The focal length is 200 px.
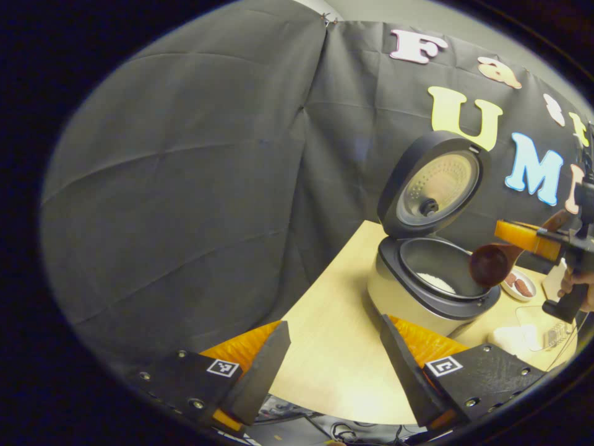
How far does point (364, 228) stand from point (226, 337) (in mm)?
849

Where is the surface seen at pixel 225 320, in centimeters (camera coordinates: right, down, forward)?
(-33.2, 46.5, 72.3)

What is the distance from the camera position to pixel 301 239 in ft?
3.39

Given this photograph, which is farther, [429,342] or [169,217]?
[169,217]

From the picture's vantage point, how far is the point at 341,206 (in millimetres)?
879

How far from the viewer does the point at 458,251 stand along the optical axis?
338 millimetres

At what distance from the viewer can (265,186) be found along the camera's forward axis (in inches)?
29.31

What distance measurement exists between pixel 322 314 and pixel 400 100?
901 mm

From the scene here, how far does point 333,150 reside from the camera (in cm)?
80.4

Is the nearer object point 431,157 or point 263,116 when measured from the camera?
point 431,157

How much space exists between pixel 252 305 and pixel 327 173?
75.8 centimetres

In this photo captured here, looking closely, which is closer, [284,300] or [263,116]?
[263,116]

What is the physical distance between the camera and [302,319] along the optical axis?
359 millimetres

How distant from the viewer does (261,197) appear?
0.75m

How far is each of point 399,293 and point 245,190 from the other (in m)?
0.60

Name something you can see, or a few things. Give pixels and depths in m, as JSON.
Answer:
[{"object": "open rice cooker", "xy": [426, 285], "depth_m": 0.244}]

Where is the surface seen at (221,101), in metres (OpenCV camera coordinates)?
(-0.270, -0.440, 0.498)

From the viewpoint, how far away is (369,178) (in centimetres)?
78.5
